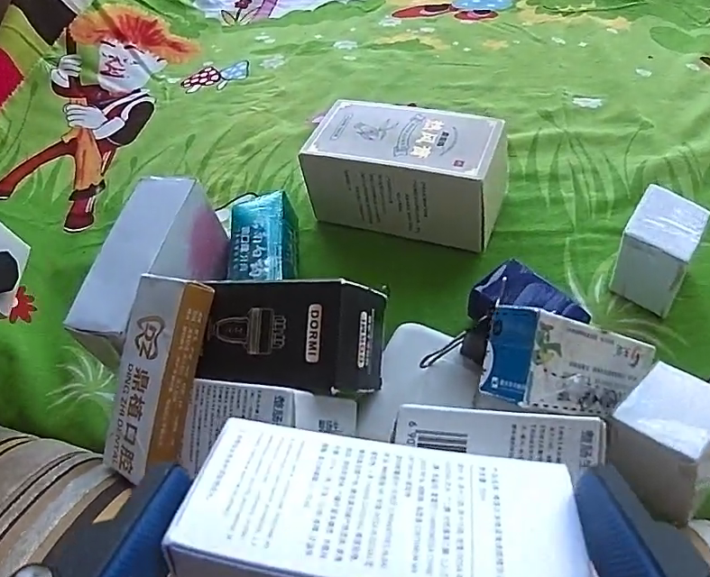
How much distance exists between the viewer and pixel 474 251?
28.3 centimetres

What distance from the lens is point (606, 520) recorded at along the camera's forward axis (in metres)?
0.09

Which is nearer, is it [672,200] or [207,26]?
[672,200]

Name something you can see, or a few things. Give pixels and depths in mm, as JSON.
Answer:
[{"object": "cream carton", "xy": [405, 173], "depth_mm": 259}, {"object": "black DORMI box", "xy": [288, 335], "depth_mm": 194}, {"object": "white cube", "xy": [662, 245], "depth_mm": 215}]

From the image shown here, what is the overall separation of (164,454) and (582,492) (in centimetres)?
15.1

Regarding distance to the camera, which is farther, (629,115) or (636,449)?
(629,115)

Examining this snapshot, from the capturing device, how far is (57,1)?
414mm

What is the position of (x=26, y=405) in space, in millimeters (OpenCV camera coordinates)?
(-187, 63, 270)

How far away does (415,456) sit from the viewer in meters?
0.12

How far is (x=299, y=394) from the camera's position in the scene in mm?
182

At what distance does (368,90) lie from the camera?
39.1 centimetres

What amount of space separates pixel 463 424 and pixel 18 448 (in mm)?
203

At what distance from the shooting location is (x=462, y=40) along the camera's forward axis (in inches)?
16.70

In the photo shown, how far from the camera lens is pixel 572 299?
0.843 ft

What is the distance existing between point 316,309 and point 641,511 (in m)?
0.13

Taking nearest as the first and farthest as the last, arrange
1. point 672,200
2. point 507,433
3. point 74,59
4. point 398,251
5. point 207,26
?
point 507,433, point 672,200, point 398,251, point 74,59, point 207,26

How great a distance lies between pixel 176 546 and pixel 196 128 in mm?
362

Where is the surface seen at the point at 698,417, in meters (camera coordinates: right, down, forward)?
(0.119, 0.044, 0.163)
